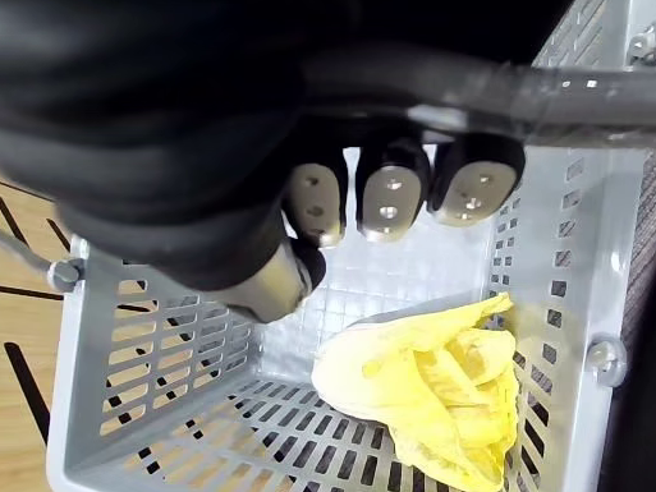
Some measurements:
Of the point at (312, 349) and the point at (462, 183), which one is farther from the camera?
the point at (312, 349)
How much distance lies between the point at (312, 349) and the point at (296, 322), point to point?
~31 mm
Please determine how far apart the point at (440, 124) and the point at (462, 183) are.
~19 mm
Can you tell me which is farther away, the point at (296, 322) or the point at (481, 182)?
the point at (296, 322)
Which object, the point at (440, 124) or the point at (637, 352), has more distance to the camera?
the point at (637, 352)
